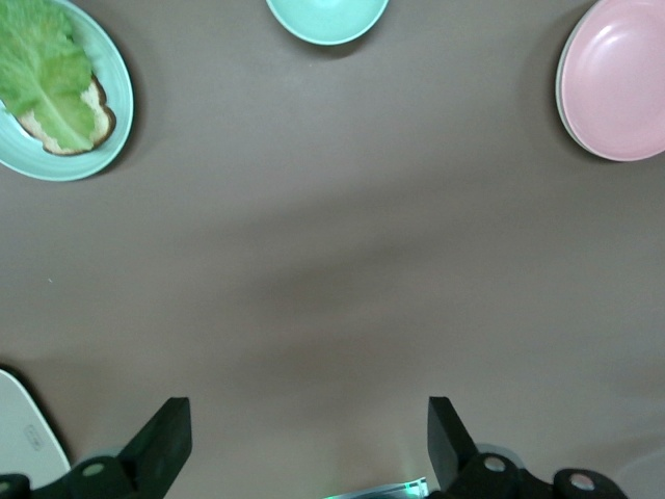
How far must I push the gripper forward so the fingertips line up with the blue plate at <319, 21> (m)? 0.301
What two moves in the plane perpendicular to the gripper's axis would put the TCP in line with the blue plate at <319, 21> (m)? 0.008 left / 0.292 up
